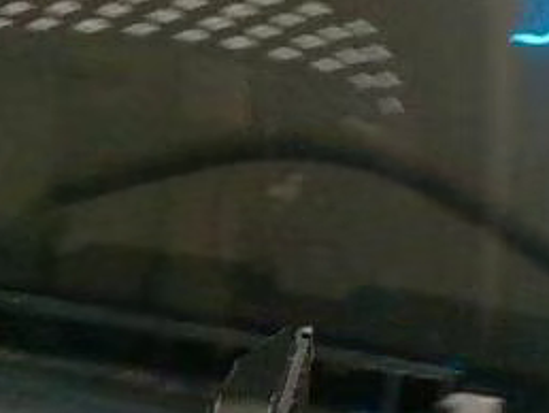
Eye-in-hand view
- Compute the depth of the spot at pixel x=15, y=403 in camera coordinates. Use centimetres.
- 37.4 cm or so.
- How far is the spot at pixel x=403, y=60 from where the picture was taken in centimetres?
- The depth is 30.3 cm.
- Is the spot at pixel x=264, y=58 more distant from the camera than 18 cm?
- Yes.
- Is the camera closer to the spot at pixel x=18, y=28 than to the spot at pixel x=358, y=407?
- No.
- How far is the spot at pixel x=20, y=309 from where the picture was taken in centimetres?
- Roughly 39.2 cm.
